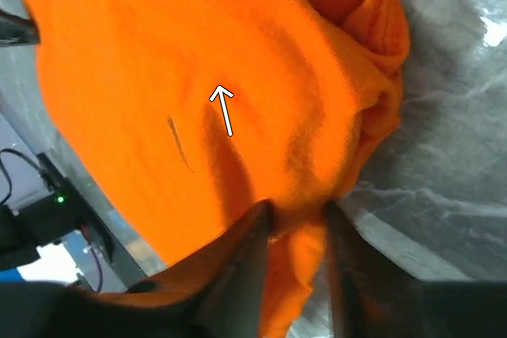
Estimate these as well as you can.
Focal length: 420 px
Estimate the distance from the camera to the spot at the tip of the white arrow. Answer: Around 13.8 centimeters.
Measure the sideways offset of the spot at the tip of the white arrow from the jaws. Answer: Something like 2.6 centimeters to the left.
